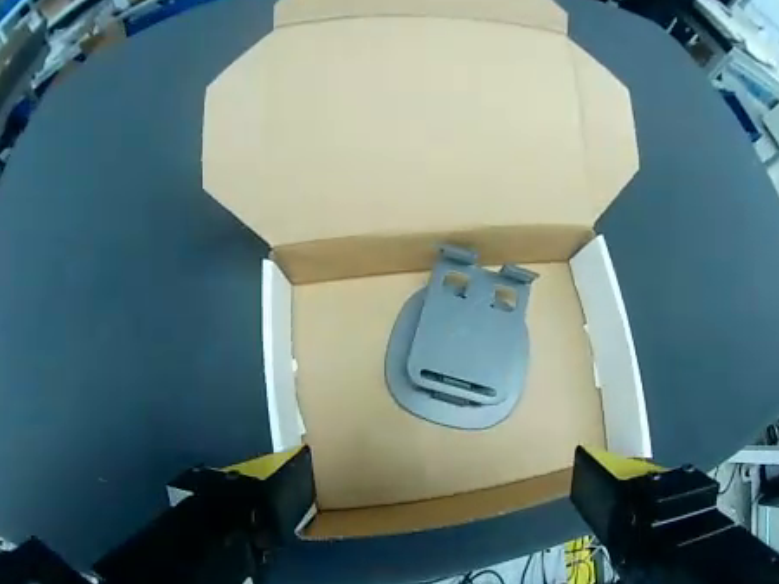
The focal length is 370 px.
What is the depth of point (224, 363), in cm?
19.8
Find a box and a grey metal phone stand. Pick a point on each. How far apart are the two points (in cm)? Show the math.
Box: pixel (340, 416), depth: about 20.3 cm
Grey metal phone stand: pixel (461, 352), depth: about 20.6 cm
Offset in the image plane: about 8.0 cm
Depth offset = 20.6 - 20.3 = 0.3 cm
Distance = sqrt(offset in the image plane^2 + depth offset^2) = sqrt(8.0^2 + 0.3^2) = 8.0 cm
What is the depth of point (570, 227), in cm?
21.4
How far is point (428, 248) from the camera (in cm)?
21.2
